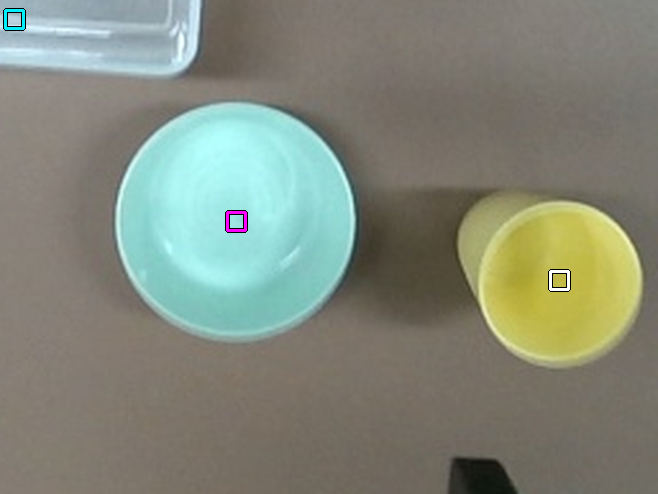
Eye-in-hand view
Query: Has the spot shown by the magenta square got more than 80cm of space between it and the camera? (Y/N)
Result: N
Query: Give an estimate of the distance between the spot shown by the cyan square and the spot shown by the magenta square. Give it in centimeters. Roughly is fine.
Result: They're about 16cm apart.
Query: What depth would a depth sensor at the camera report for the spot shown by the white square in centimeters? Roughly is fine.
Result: Around 54cm.
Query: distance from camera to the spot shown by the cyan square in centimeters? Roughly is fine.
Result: Roughly 50cm from the viewpoint.
